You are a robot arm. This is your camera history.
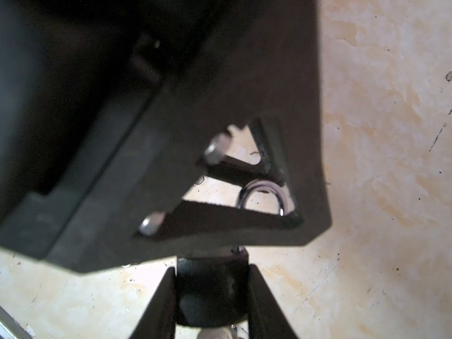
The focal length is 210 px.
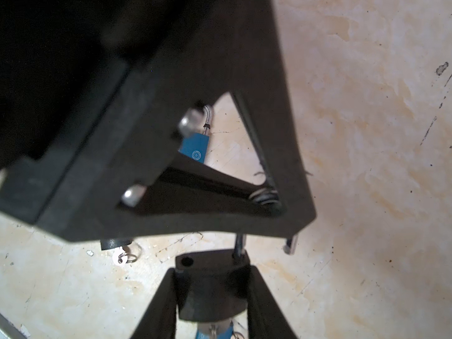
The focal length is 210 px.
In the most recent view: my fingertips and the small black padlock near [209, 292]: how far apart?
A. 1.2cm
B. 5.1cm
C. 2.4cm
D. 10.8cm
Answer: A.
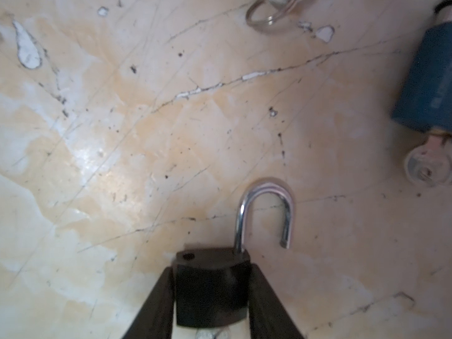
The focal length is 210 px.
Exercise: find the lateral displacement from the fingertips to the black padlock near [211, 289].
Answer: 0.2cm right
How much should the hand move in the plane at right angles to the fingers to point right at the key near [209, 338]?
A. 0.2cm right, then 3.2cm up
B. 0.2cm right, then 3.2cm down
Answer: B.
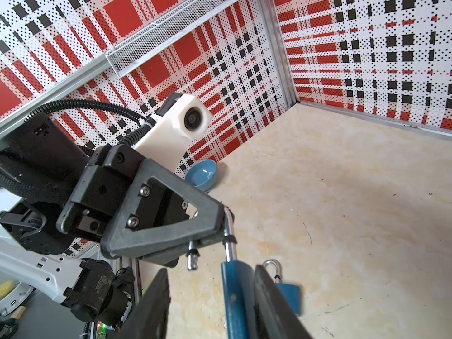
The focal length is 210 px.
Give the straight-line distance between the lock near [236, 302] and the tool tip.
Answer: 1.7cm
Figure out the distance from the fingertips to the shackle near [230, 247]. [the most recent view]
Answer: 1.9cm
